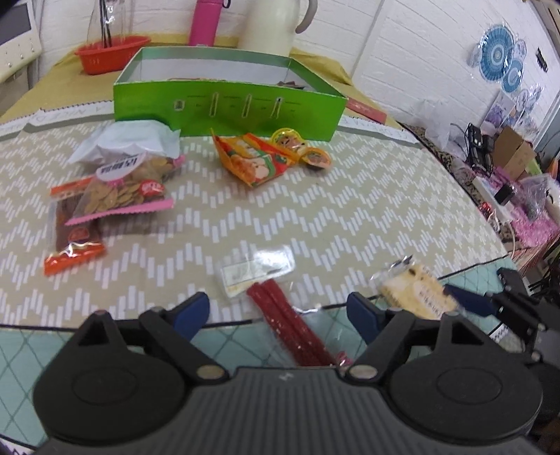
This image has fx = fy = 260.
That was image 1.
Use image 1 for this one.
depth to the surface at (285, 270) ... 19.2 cm
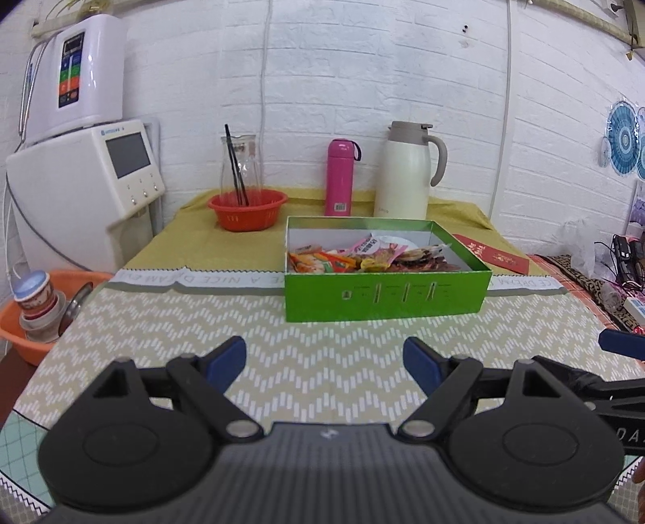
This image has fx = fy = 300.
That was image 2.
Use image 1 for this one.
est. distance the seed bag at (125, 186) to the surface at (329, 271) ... 16.6 cm
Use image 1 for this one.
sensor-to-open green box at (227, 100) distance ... 25.3 cm
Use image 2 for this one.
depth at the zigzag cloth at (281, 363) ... 31.0 cm
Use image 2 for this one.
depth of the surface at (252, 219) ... 61.6 cm
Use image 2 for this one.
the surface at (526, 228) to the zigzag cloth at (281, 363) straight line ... 92.7 cm
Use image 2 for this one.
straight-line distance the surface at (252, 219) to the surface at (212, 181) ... 23.8 cm
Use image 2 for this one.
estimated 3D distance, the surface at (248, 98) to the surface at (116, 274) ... 51.8 cm
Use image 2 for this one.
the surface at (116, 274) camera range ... 43.6 cm
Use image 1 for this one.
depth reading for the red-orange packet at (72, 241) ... 14.4 cm
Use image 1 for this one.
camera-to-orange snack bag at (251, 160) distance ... 22.4 cm
